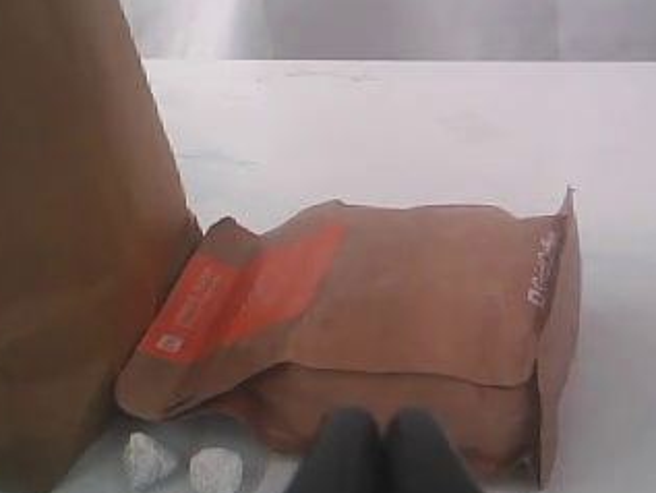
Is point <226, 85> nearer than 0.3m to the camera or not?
no
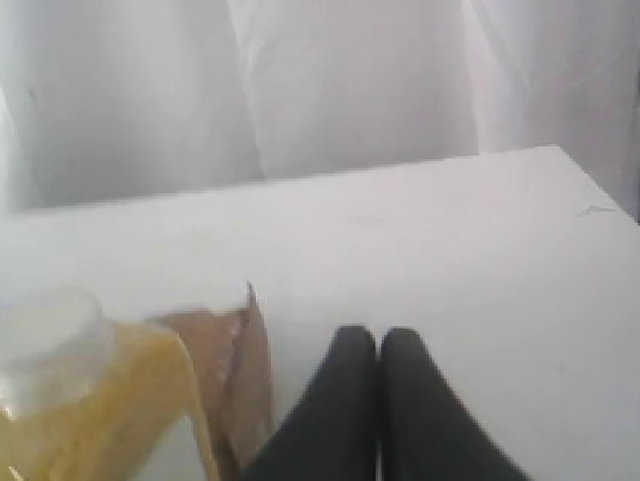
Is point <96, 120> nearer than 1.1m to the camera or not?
yes
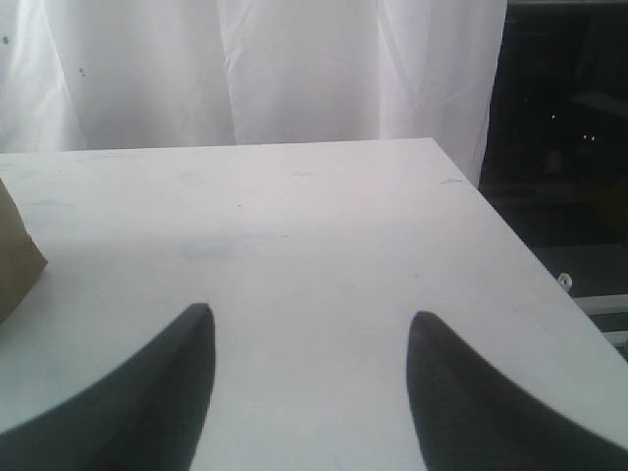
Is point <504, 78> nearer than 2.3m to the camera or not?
yes
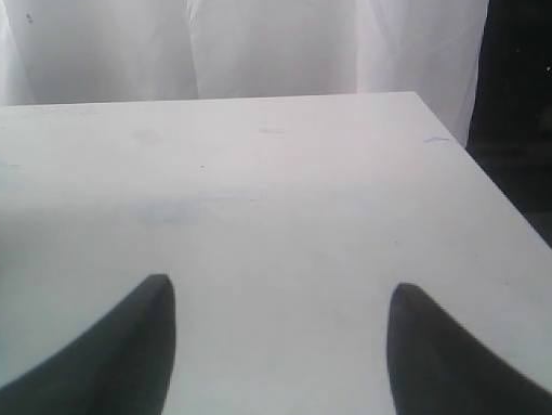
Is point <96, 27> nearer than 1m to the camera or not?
yes
